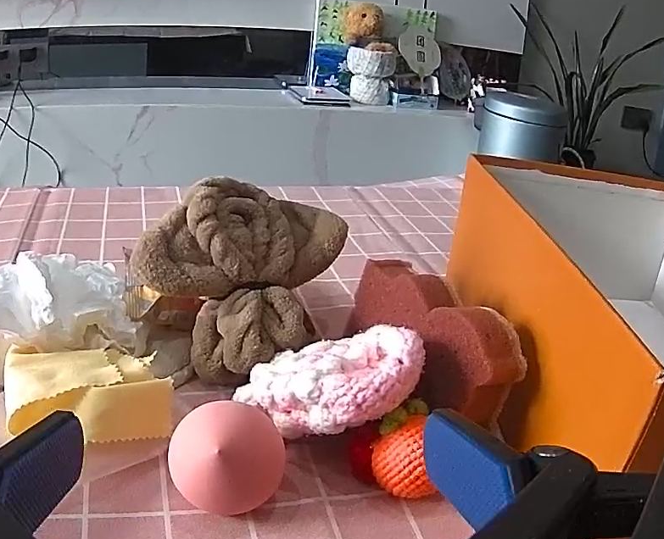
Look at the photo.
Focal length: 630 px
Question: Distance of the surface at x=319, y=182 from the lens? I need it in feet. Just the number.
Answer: 5.8

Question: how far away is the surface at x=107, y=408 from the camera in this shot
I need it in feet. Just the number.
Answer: 0.9

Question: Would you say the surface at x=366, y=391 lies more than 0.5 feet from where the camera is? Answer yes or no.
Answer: yes

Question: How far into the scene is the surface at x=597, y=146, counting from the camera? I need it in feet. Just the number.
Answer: 7.5

